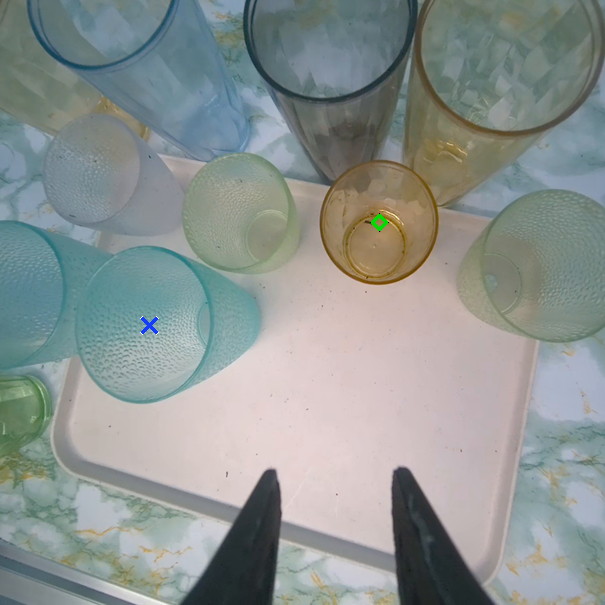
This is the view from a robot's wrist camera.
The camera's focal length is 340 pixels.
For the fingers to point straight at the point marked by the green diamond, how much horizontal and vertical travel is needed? For a straight-on approach to the point marked by the green diamond, shift the end effector 4.1 centimetres right and 0.9 centimetres up.
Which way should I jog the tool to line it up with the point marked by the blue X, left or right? With respect to the fingers, the point marked by the blue X is located on the left.
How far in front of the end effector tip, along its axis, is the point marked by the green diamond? The point marked by the green diamond lies ahead of the gripper tips, along the gripper axis, by 21.8 centimetres.
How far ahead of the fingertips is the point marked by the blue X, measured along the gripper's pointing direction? Measured along the approach axis, the fingertips are short of the point marked by the blue X by 9.6 centimetres.
